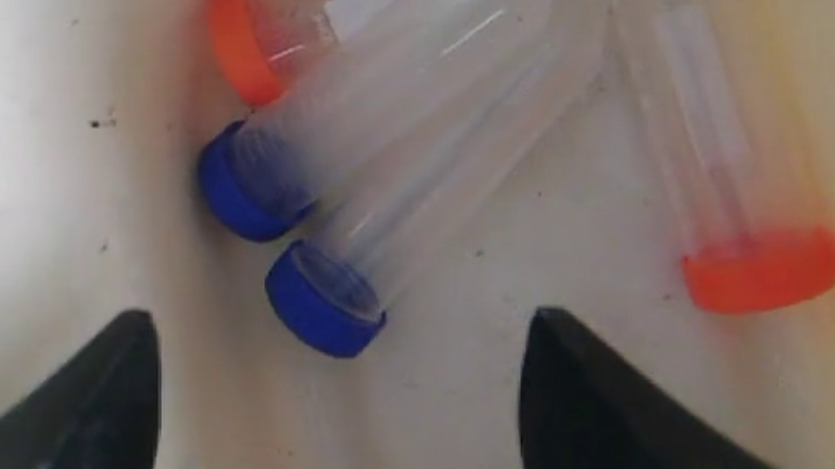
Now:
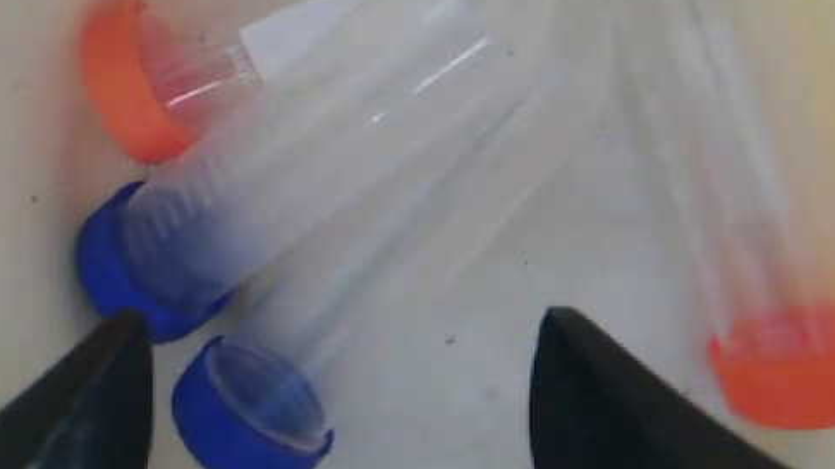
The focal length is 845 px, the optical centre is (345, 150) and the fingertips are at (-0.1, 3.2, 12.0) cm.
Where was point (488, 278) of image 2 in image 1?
[509, 205]
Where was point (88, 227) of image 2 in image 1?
[206, 152]
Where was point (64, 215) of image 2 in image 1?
[189, 142]
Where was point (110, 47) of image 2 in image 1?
[228, 16]
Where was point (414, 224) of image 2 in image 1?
[452, 159]
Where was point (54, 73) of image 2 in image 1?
[187, 33]
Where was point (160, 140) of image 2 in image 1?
[263, 86]
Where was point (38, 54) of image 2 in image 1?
[178, 17]
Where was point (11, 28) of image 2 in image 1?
out of view
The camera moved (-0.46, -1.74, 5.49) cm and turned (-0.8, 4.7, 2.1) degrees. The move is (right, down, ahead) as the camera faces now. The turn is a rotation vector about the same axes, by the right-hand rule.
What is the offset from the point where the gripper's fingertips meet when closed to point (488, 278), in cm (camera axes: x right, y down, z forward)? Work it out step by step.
Match in image 1: (509, 205)
Lens distortion: small
Corrected for the turn = (509, 205) rotated by (0.8, -4.7, -2.1) degrees = (440, 188)
Parallax in y = 188 - 278 = -90 px
Pixels from centre = 188 - 150 = 38 px
Depth = (focal length × move down - pixels from centre × move ahead) / parallax = (845 × (-1.74) - 38 × 5.49) / (-90) = (-1470.3 - 208.62) / (-90) = -1678.92 / (-90) = 18.7 cm
Right of the camera = (x - centre x) × depth / focal length = (488 - 345) × 18.7 / 845 = 3.2 cm
Down from the camera = (y - centre y) × depth / focal length = (278 - 150) × 18.7 / 845 = 2.8 cm
Offset = (right, down, depth) - fingertips = (3.2, 2.8, 18.7) - (-0.1, 3.2, 12.0) = (3.3, -0.4, 6.7) cm
Between the fingers? no
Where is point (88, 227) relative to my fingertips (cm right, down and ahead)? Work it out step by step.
Match in image 1: (206, 152)
Lens distortion: small
Corrected for the turn = (206, 152) rotated by (0.8, -4.7, -2.1) degrees = (134, 147)
Parallax in y = 147 - 227 = -80 px
Pixels from centre = 147 - 150 = -3 px
Depth = (focal length × move down - pixels from centre × move ahead) / parallax = (845 × (-1.74) - (-3) × 5.49) / (-80) = (-1470.3 - (-16.47)) / (-80) = -1453.83 / (-80) = 18.2 cm
Right of the camera = (x - centre x) × depth / focal length = (88 - 345) × 18.2 / 845 = -5.5 cm
Down from the camera = (y - centre y) × depth / focal length = (227 - 150) × 18.2 / 845 = 1.7 cm
Offset = (right, down, depth) - fingertips = (-5.5, 1.7, 18.2) - (-0.1, 3.2, 12.0) = (-5.4, -1.5, 6.2) cm
Between the fingers? no
